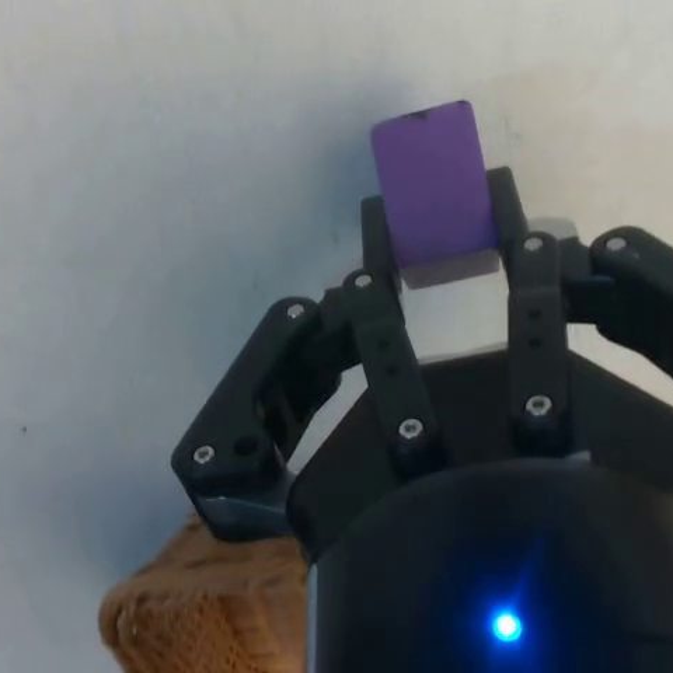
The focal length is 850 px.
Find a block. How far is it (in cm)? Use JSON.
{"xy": [435, 178], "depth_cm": 20.5}
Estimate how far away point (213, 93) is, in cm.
27.8
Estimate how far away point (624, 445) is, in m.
0.131
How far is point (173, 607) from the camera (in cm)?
39.2
